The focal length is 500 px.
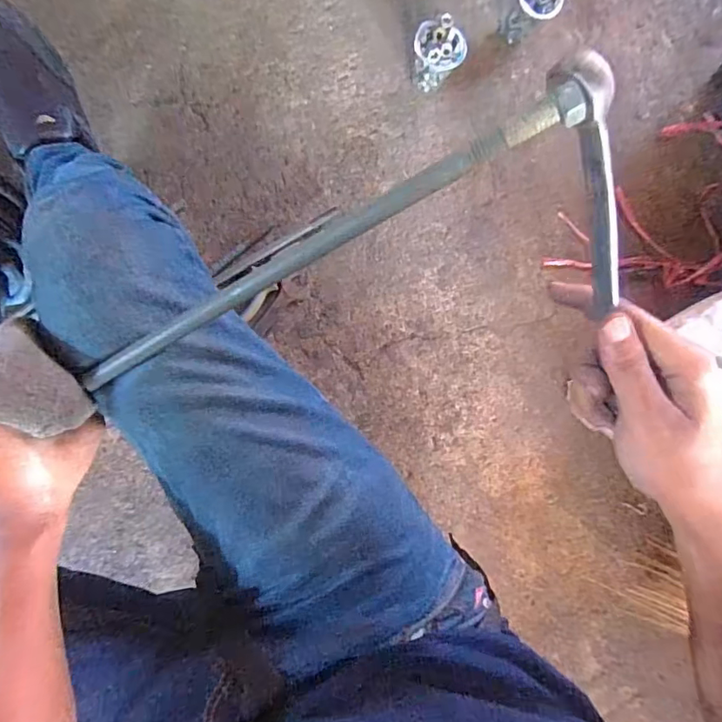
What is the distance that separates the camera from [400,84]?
798mm

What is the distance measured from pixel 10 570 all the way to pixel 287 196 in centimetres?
59.7

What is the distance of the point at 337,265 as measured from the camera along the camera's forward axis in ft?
2.488

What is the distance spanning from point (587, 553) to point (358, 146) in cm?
72.2

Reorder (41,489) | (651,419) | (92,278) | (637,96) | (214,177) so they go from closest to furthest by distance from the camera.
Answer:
(651,419) < (92,278) < (41,489) < (214,177) < (637,96)

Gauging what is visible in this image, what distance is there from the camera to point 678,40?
2.857ft

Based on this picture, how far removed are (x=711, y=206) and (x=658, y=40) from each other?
30.8 cm

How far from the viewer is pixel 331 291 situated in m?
0.754

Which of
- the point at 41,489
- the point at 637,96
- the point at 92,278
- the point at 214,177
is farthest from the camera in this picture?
the point at 637,96

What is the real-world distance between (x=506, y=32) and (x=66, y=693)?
3.314 ft

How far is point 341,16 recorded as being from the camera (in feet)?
2.605

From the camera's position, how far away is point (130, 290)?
0.958ft

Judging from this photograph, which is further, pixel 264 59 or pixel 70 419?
pixel 264 59

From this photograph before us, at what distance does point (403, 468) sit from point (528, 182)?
1.637 feet

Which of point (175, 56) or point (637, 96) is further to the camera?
point (637, 96)

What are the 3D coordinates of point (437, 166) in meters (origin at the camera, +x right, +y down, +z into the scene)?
(0.121, -0.305, 0.788)

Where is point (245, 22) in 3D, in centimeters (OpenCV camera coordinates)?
(-17.7, -51.9, 77.0)

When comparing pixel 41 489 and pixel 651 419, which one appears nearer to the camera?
pixel 651 419

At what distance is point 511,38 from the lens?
0.826 m

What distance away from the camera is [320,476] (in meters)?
0.355

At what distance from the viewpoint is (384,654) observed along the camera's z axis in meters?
0.381

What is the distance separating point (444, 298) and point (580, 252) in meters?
0.242

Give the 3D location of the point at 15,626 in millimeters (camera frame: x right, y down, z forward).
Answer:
(-213, 163, 309)
